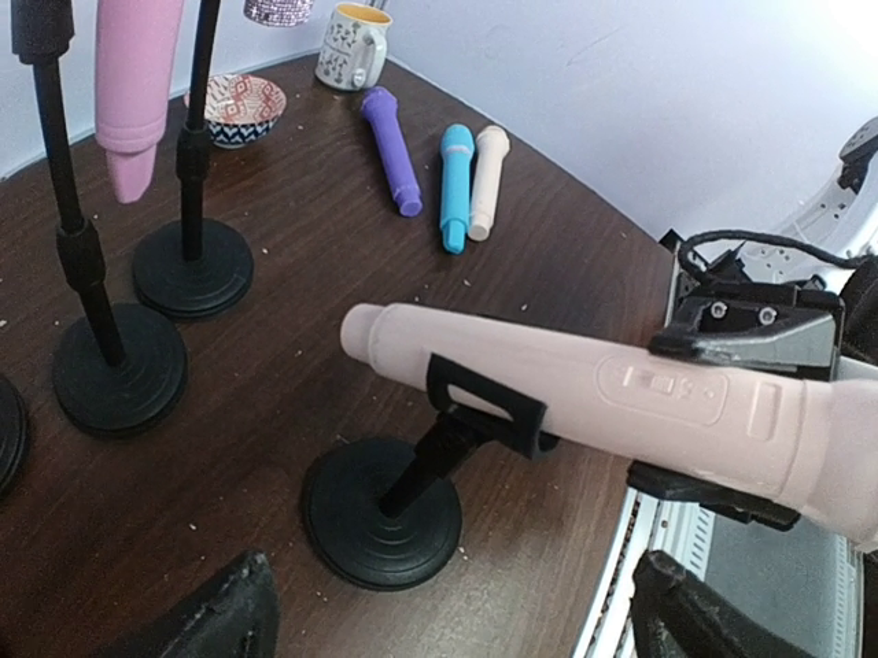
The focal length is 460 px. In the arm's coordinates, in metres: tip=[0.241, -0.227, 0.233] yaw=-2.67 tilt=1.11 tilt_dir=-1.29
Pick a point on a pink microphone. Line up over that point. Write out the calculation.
Pink microphone: pixel (139, 30)
Where the gripper would land: (331, 617)
Error right in the picture ~ -0.131 m
Error up in the picture ~ 0.132 m
Picture right, in the arm's axes = (cos(yaw), sin(yaw)) = (cos(-2.67), sin(-2.67)) = (-0.891, -0.454)
Picture up, in the arm's axes = (-sin(yaw), cos(yaw)) = (0.454, -0.891)
Move = error right * picture right + error up * picture up = -0.131 * (-0.891, -0.454) + 0.132 * (0.454, -0.891) = (0.177, -0.058) m
Goal = tip + move = (0.241, -0.227) + (0.177, -0.058) = (0.418, -0.285) m
Length of the move = sqrt(0.177**2 + (-0.058)**2) = 0.186 m
Lined up before moving (within 0.02 m)? 0.186 >= 0.02, so no
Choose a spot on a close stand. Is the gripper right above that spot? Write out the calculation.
Close stand: pixel (382, 514)
Where the gripper would land: (331, 617)
Error right in the picture ~ 0.026 m
Error up in the picture ~ 0.072 m
Picture right, in the arm's axes = (cos(yaw), sin(yaw)) = (cos(-2.67), sin(-2.67)) = (-0.891, -0.454)
Picture up, in the arm's axes = (-sin(yaw), cos(yaw)) = (0.454, -0.891)
Move = error right * picture right + error up * picture up = 0.026 * (-0.891, -0.454) + 0.072 * (0.454, -0.891) = (0.010, -0.076) m
Goal = tip + move = (0.241, -0.227) + (0.010, -0.076) = (0.251, -0.303) m
Length of the move = sqrt(0.010**2 + (-0.076)**2) = 0.077 m
Lined up (within 0.02 m)? 0.077 >= 0.02, so no
